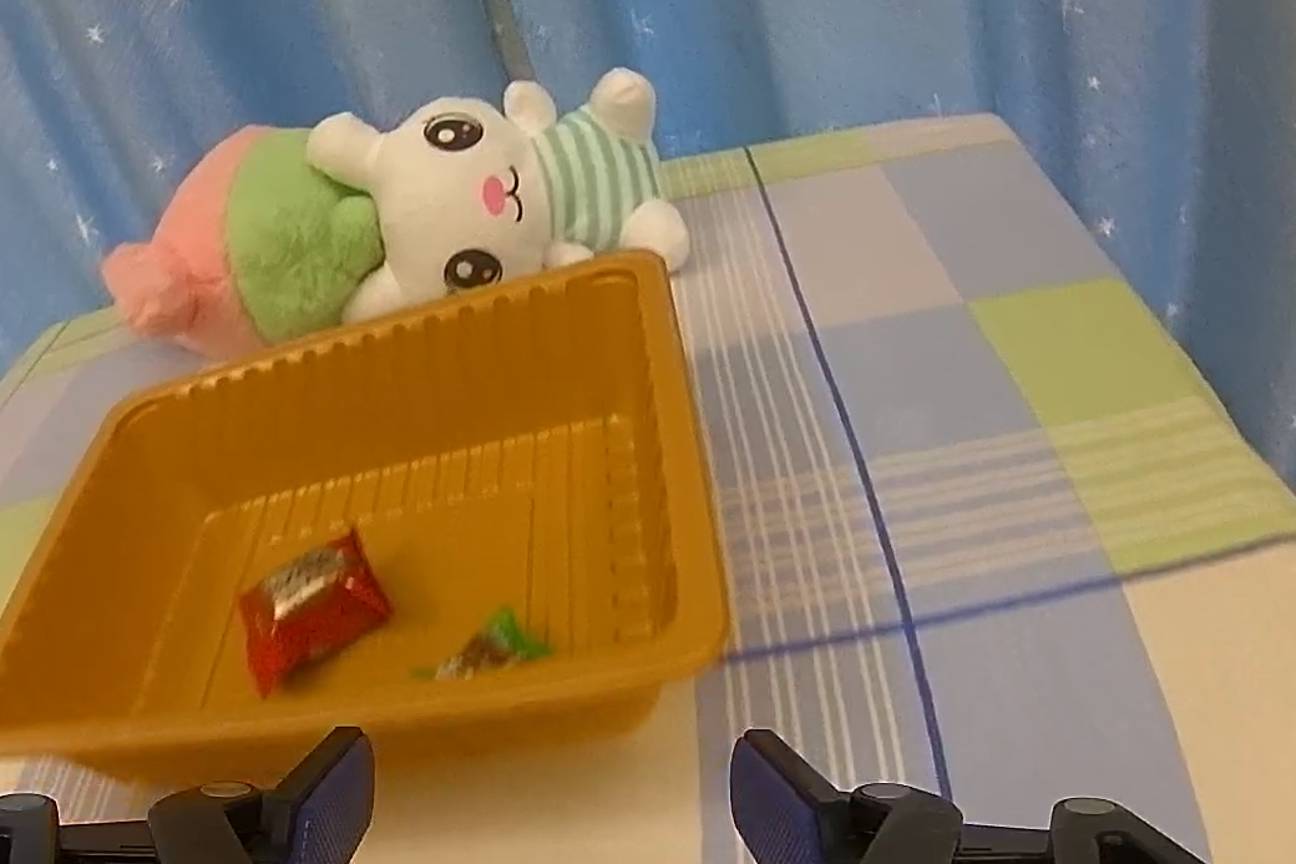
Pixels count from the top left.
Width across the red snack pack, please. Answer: My estimate is 39 millimetres.
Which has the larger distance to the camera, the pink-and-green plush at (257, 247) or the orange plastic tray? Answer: The pink-and-green plush sits farther back.
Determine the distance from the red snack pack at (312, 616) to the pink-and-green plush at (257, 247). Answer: About 227 millimetres apart.
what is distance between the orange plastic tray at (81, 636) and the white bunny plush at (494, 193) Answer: About 289 millimetres apart.
